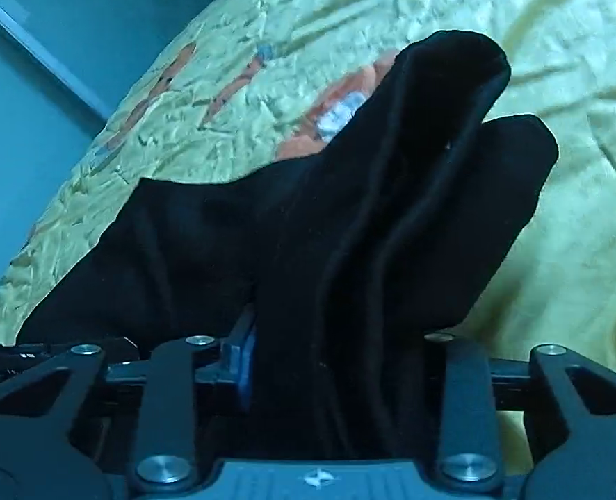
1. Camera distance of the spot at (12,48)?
I'd estimate 104.5 cm.
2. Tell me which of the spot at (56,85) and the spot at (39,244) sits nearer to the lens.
The spot at (39,244) sits closer.
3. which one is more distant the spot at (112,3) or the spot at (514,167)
The spot at (112,3), it's more distant.
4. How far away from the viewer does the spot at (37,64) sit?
Roughly 109.0 cm.
